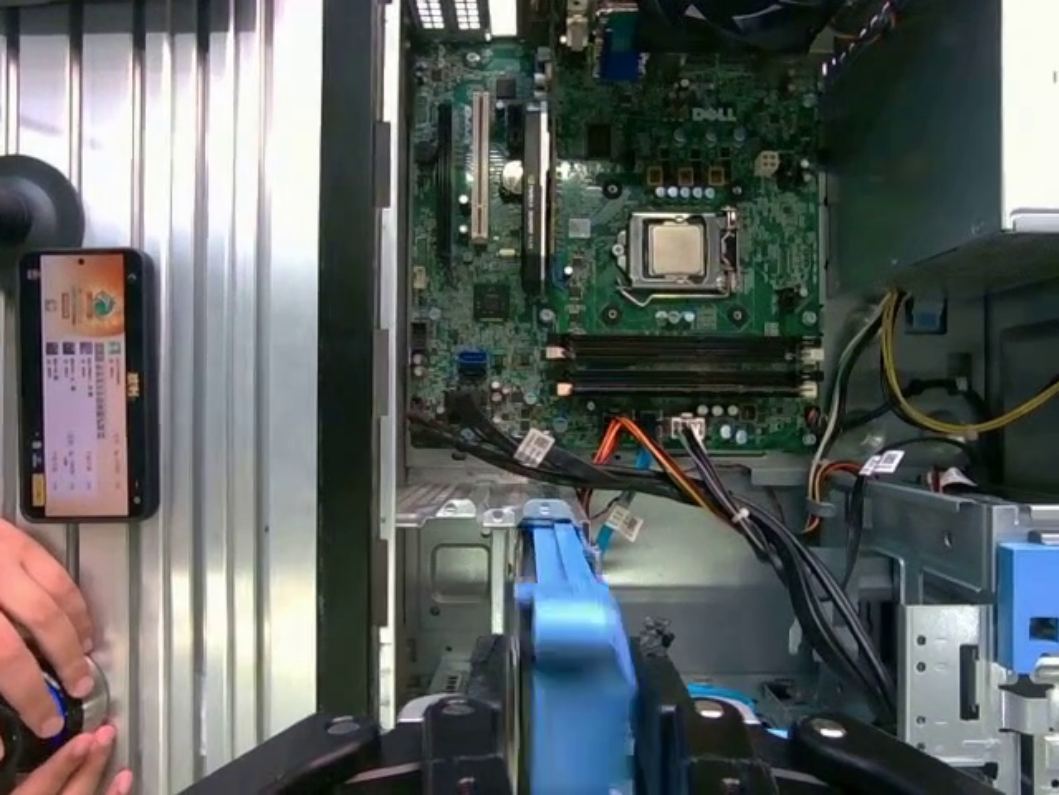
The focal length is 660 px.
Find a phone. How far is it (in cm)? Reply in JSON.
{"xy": [86, 385], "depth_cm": 39.2}
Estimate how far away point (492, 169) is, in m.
0.39
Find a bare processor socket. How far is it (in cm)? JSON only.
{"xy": [677, 249], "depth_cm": 38.5}
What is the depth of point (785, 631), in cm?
40.5
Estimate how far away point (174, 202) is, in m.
0.41
